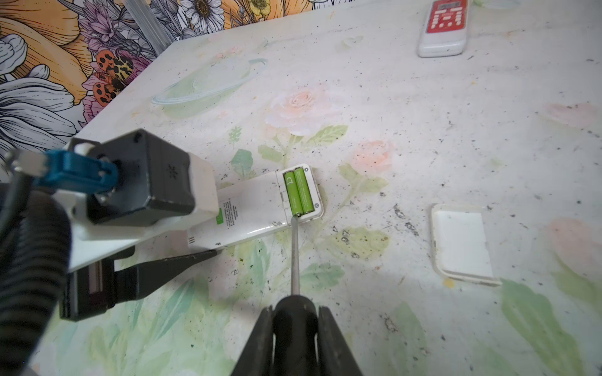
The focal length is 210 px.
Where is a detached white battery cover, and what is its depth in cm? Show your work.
Position in the image: (462, 261)
Endpoints: (462, 205), (467, 281)
Size in the image = sqrt((467 - 462)^2 + (281 - 205)^2) = 76 px
True size ≈ 5.7 cm
Distance from the camera = focal length * true size / size in the image = 210 * 5.7 / 76 = 15.8 cm
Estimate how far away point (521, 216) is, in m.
0.162
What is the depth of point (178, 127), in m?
0.377
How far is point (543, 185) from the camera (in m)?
0.169
